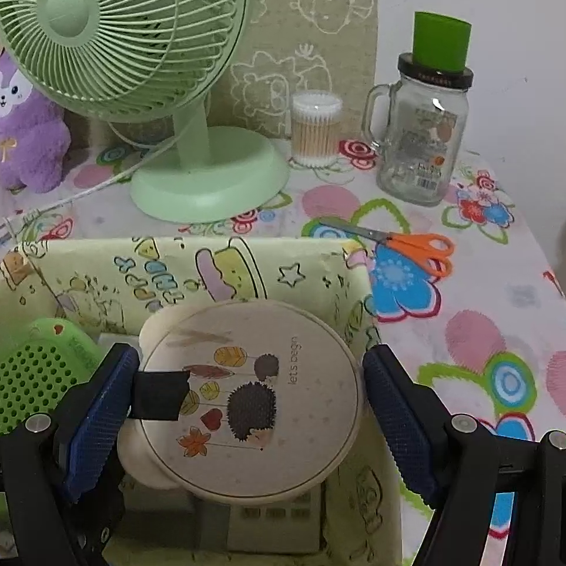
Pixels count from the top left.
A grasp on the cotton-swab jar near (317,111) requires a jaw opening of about 5 centimeters.
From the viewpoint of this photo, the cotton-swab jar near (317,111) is 35 centimeters away.
